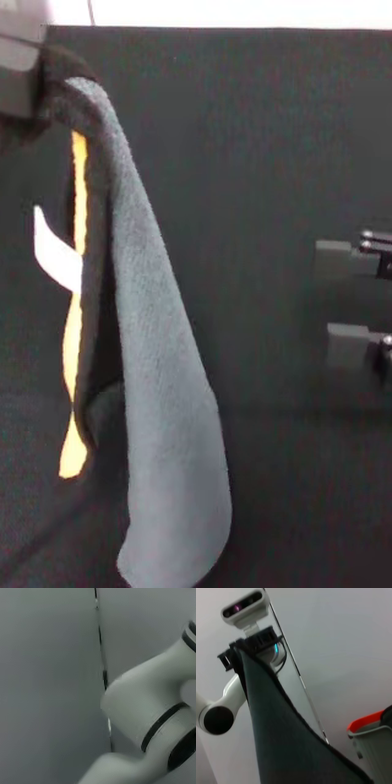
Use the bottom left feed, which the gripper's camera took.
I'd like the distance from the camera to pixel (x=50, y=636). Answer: That's 148.4 cm.
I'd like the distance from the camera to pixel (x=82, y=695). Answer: That's 152.2 cm.
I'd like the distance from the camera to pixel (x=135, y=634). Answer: That's 151.8 cm.
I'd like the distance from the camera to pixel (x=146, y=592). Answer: That's 150.4 cm.
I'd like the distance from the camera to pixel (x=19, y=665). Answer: That's 148.6 cm.
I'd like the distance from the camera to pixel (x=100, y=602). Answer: That's 149.0 cm.
